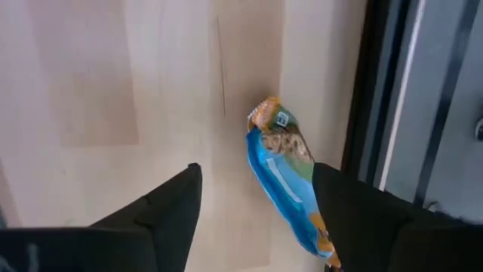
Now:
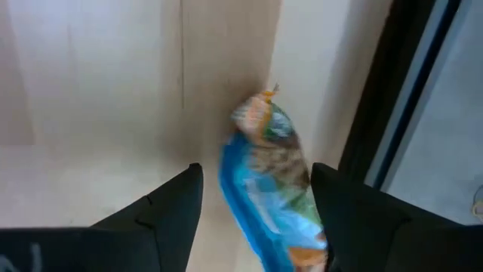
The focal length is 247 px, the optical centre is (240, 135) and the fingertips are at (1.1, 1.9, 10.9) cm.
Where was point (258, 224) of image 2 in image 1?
[284, 195]
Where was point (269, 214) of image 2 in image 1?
[289, 187]
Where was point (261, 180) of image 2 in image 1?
[278, 159]
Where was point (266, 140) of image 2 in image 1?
[273, 130]
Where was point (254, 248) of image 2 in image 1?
[285, 216]
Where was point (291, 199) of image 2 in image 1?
[301, 172]
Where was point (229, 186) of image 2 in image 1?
[258, 163]
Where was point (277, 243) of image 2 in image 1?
[301, 211]
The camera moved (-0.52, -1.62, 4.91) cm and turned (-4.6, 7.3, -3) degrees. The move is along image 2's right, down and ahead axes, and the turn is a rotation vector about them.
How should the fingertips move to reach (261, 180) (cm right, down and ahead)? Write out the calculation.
In image 1: (278, 159)
Lens distortion: small
With the camera's turn undone = (278, 159) rotated by (4.6, -7.3, 3) degrees = (245, 140)
Disparity in y = 140 - 180 = -40 px
Pixels from centre = 140 - 135 = 5 px
Depth = (focal length × move down - pixels from centre × move ahead) / disparity = (247 × (-1.62) - 5 × 4.91) / (-40) = (-400.14 - 24.55) / (-40) = -424.69 / (-40) = 10.6 cm
Right of the camera = (x - centre x) × depth / focal length = (261 - 240) × 10.6 / 247 = 0.9 cm
Down from the camera = (y - centre y) × depth / focal length = (180 - 135) × 10.6 / 247 = 1.9 cm
From the fingertips = (right, down, depth) - fingertips = (0.9, 1.9, 10.6) - (1.1, 1.9, 10.9) = (-0.2, 0.0, -0.3) cm
Between the fingers? yes
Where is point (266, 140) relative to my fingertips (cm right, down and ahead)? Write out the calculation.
In image 1: (273, 130)
Lens distortion: small
With the camera's turn undone = (273, 130) rotated by (4.6, -7.3, 3) degrees = (242, 111)
Disparity in y = 111 - 140 = -29 px
Pixels from centre = 111 - 135 = -24 px
Depth = (focal length × move down - pixels from centre × move ahead) / disparity = (247 × (-1.62) - (-24) × 4.91) / (-29) = (-400.14 - (-117.84)) / (-29) = -282.3 / (-29) = 9.7 cm
Right of the camera = (x - centre x) × depth / focal length = (266 - 240) × 9.7 / 247 = 1.0 cm
Down from the camera = (y - centre y) × depth / focal length = (140 - 135) × 9.7 / 247 = 0.2 cm
From the fingertips = (right, down, depth) - fingertips = (1.0, 0.2, 9.7) - (1.1, 1.9, 10.9) = (-0.1, -1.7, -1.2) cm
Between the fingers? no
